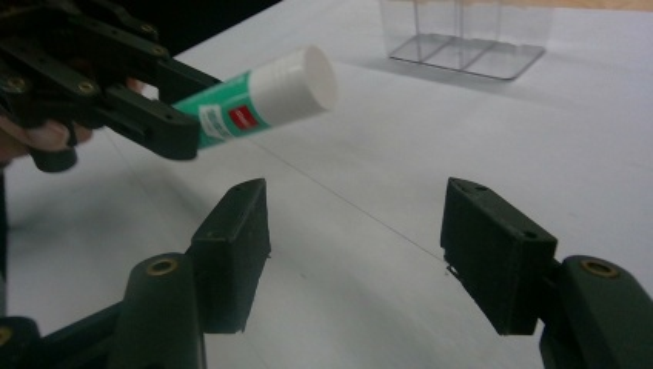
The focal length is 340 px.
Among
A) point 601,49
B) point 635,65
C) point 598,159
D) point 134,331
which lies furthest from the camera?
point 601,49

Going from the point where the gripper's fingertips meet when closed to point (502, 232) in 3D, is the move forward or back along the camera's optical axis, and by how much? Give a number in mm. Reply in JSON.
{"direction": "back", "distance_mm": 40}

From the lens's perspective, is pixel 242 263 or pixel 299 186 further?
pixel 299 186

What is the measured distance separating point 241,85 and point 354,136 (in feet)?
0.44

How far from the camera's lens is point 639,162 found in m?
0.18

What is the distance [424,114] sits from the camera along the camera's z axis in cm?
25.5

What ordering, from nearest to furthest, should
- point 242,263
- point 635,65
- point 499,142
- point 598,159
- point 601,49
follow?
point 242,263 → point 598,159 → point 499,142 → point 635,65 → point 601,49

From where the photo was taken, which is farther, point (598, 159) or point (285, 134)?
point (285, 134)

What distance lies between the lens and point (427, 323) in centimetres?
14.7

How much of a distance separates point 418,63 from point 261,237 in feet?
0.91

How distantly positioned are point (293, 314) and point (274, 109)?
0.330 feet

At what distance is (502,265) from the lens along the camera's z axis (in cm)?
7.2

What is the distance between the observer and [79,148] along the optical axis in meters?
0.37

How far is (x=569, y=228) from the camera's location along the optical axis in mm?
161

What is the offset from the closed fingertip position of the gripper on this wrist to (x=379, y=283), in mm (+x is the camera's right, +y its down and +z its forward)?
(18, 43, 54)

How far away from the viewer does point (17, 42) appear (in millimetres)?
149

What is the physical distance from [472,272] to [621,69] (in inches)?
9.87

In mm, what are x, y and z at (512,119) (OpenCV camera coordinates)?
(126, -44, 226)

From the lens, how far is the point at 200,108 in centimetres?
14.5

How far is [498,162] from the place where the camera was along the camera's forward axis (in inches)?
7.96

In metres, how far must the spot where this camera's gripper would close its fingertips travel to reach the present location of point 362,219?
0.09

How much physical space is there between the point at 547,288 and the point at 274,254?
150 millimetres

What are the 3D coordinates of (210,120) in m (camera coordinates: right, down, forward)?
(-0.050, -0.027, 0.143)

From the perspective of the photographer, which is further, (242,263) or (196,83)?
(196,83)

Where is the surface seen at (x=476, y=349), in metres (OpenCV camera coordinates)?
(0.061, 0.068, 0.135)

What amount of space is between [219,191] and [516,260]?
0.22m

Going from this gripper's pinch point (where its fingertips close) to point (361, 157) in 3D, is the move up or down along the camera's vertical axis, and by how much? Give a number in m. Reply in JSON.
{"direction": "up", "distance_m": 0.025}
